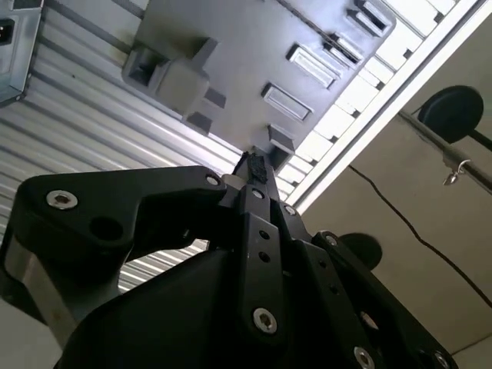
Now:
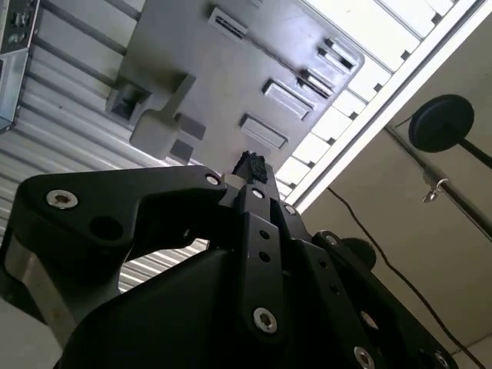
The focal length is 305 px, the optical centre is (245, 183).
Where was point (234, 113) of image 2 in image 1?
[256, 81]
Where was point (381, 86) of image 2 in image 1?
[411, 53]
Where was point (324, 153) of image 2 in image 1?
[347, 127]
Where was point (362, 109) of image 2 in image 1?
[389, 78]
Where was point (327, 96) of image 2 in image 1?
[356, 61]
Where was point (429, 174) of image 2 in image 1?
[449, 156]
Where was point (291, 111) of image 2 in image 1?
[317, 78]
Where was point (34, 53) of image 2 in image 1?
[48, 16]
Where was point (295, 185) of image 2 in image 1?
[316, 162]
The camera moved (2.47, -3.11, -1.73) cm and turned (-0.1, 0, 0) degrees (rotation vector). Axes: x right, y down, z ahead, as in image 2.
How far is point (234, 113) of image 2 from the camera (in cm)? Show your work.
In image 1: (256, 81)
Lens distortion: small
With the camera's turn undone = (256, 81) rotated by (0.1, 0, 0) degrees = (256, 80)
Parallax in y = 80 - 113 = -33 px
Pixels from centre = 80 - 183 = -103 px
Depth = (focal length * move down - pixels from centre * move ahead) / parallax = (305 * (-3.11) - (-103) * (-1.73)) / (-33) = (-948.55 - 178.19) / (-33) = -1126.74 / (-33) = 34.1 cm
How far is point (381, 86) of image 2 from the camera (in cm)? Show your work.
In image 1: (411, 53)
Lens distortion: small
With the camera's turn undone = (411, 53) rotated by (0.1, 0, 0) degrees = (411, 52)
Parallax in y = 52 - 86 = -34 px
Pixels from centre = 52 - 183 = -131 px
Depth = (focal length * move down - pixels from centre * move ahead) / parallax = (305 * (-3.11) - (-131) * (-1.73)) / (-34) = (-948.55 - 226.63) / (-34) = -1175.18 / (-34) = 34.6 cm
